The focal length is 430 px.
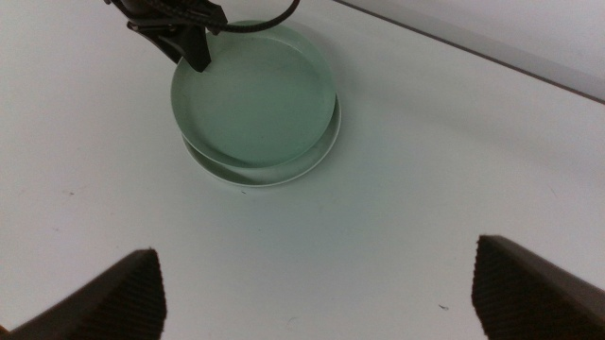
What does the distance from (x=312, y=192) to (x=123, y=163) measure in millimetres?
219

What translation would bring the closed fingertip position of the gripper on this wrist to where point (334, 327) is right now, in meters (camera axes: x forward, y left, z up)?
(0.289, -0.029, -0.116)

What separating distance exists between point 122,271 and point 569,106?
55.0cm

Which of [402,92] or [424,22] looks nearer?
[402,92]

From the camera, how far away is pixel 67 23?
58.4 cm

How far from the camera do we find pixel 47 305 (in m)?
0.426

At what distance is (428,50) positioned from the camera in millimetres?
547

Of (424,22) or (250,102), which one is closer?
(250,102)

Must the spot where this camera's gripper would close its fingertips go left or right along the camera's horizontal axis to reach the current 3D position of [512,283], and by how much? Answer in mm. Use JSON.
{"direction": "right", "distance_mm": 42}

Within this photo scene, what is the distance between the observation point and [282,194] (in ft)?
1.540

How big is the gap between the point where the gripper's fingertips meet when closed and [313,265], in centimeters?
32.1

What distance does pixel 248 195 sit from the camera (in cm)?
47.0

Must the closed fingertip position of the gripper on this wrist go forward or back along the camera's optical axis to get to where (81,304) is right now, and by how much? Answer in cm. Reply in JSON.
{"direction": "back", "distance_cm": 3.1}

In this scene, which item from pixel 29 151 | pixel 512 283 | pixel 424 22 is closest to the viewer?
pixel 512 283

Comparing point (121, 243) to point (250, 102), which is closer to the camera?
point (121, 243)

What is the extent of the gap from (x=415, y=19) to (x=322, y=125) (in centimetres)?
23.9

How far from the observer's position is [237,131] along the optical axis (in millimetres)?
500

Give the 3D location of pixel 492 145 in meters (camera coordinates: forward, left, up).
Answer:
(0.486, -0.222, 0.030)

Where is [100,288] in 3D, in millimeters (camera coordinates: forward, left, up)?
(94, 43, -26)

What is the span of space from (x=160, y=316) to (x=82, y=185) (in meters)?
0.416

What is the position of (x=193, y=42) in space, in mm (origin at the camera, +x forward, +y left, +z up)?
(465, 112, 141)

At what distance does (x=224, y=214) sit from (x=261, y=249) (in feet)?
0.186

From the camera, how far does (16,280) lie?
1.437 ft

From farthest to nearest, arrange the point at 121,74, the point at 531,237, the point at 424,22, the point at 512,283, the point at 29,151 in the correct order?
the point at 424,22
the point at 121,74
the point at 29,151
the point at 531,237
the point at 512,283

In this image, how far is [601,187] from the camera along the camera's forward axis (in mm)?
459

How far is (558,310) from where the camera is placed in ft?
0.269

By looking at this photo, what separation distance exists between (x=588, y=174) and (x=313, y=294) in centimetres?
32.6
